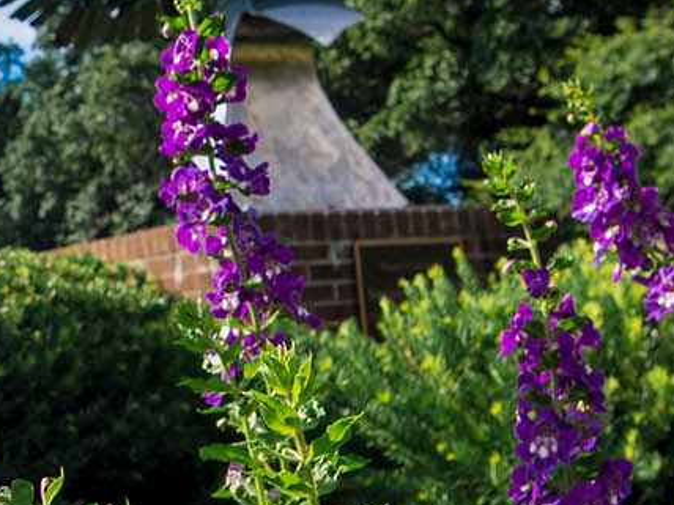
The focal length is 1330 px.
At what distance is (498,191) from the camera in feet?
8.02

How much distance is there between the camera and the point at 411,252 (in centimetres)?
692

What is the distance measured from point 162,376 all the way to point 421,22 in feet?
44.4

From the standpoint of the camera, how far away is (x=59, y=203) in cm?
2076

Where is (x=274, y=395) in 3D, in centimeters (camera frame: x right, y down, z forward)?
(-8, 16, 155)

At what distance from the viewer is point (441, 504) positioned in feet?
12.2

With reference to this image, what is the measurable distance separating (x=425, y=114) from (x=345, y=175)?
934 cm

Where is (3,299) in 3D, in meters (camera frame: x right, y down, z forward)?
(-1.04, 0.15, 4.07)

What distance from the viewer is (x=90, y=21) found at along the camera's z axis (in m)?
7.58

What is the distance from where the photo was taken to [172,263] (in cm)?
612

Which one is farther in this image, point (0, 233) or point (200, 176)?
point (0, 233)

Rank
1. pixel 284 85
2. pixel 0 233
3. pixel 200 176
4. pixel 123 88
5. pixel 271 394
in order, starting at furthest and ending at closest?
pixel 0 233 → pixel 123 88 → pixel 284 85 → pixel 200 176 → pixel 271 394

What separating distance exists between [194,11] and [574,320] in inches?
30.7

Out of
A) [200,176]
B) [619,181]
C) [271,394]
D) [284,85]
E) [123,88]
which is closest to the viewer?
[271,394]

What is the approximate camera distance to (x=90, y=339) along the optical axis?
4176 millimetres

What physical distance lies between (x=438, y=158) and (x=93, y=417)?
44.3ft

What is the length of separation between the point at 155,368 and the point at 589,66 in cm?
1122

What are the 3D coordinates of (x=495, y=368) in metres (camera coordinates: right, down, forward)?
(0.40, 0.32, 3.94)

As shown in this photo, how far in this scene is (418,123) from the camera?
662 inches

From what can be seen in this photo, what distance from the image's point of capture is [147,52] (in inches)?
710

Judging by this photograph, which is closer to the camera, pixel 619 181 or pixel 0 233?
pixel 619 181

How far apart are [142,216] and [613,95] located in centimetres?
636

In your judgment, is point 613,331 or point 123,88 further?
point 123,88
